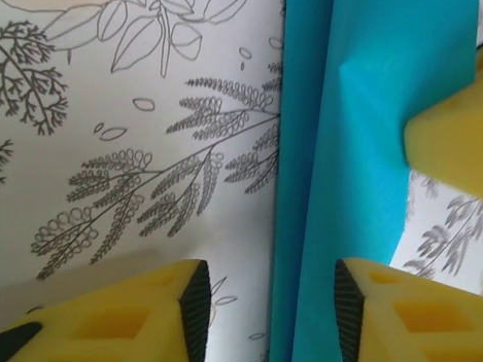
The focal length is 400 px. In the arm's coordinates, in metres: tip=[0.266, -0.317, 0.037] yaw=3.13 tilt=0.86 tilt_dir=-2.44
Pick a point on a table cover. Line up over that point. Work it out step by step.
Table cover: at (88, 140)
Going straight down, the gripper lands at: (220, 258)
Gap right in the image ≈ -0.035 m
Gap up in the image ≈ 0.032 m
Image right, in the arm's axes = (cos(yaw), sin(yaw)) = (cos(3.13), sin(3.13)) = (-1.000, 0.012)
Image up, in the arm's axes = (-sin(yaw), cos(yaw)) = (-0.012, -1.000)
Move = gap right × image right + gap up × image up = -0.035 × (-1.000, 0.012) + 0.032 × (-0.012, -1.000) = (0.035, -0.032) m
Goal = tip + move = (0.266, -0.317) + (0.035, -0.032) = (0.301, -0.349) m
Distance to move = √(0.035² + (-0.032)²) = 0.047 m
Lined up before the move (within 0.02 m)? 0.047 ≥ 0.02, so no
